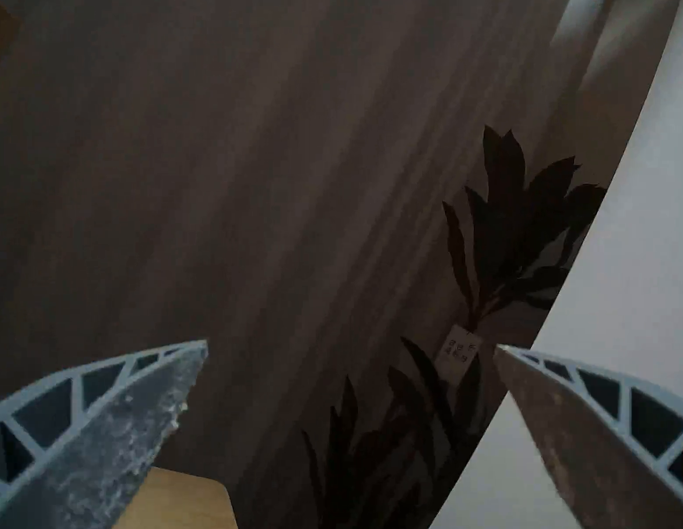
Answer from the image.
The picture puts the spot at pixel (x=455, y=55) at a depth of 116.9 cm.
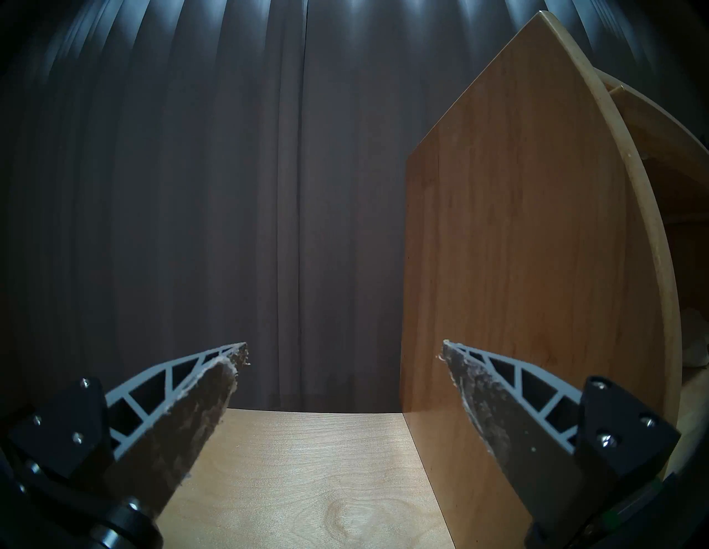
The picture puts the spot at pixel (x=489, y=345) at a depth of 17.0 cm.
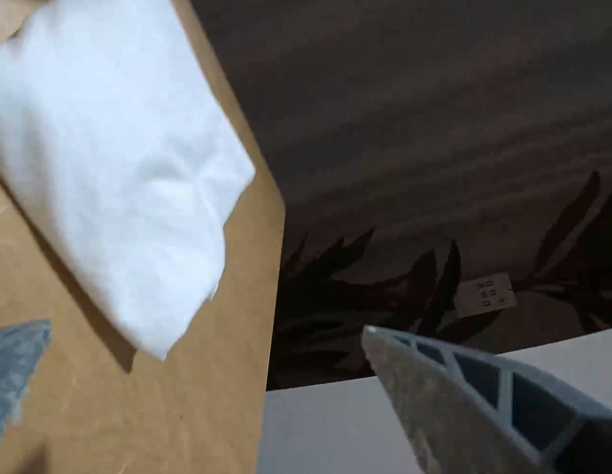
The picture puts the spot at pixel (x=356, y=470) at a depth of 61.4 cm.
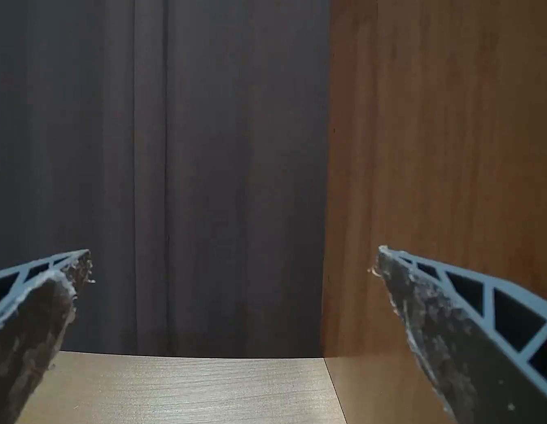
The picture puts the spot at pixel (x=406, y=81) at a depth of 22.3 cm.
